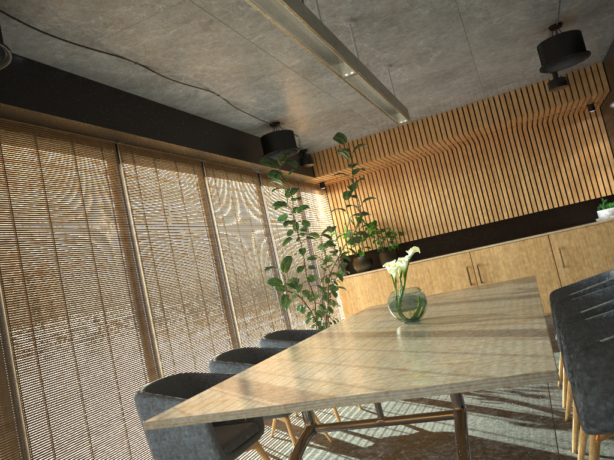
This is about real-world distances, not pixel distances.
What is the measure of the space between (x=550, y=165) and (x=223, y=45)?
21.3 feet

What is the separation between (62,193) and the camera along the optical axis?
4.33 m

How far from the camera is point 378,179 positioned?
32.8 feet

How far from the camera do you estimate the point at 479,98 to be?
26.6ft

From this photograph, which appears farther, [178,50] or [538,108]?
[538,108]

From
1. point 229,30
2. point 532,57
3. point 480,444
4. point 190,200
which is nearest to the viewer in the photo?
point 480,444

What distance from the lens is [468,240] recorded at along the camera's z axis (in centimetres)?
960

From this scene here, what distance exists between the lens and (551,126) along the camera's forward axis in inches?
350

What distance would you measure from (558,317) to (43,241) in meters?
3.89

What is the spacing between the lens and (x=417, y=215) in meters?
9.94

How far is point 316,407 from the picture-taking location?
7.11 feet

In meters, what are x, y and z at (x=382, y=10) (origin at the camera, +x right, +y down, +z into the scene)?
(0.64, -1.87, 4.53)

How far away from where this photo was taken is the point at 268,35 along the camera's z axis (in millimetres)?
4527

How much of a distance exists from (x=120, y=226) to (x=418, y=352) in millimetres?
3203

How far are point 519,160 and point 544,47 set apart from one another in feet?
12.6

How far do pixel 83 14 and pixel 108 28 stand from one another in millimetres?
259

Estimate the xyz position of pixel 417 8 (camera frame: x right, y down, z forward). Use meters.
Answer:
(0.96, -1.93, 4.64)

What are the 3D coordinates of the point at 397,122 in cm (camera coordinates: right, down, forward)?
(102, -121, 596)

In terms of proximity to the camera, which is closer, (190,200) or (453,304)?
(453,304)

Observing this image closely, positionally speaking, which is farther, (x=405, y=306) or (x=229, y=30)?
(x=229, y=30)

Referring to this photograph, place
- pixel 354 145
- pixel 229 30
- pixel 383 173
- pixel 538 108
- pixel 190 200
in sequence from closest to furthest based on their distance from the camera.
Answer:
pixel 229 30 → pixel 190 200 → pixel 538 108 → pixel 354 145 → pixel 383 173

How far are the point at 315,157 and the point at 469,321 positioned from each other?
630 centimetres

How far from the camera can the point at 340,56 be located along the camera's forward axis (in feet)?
12.3
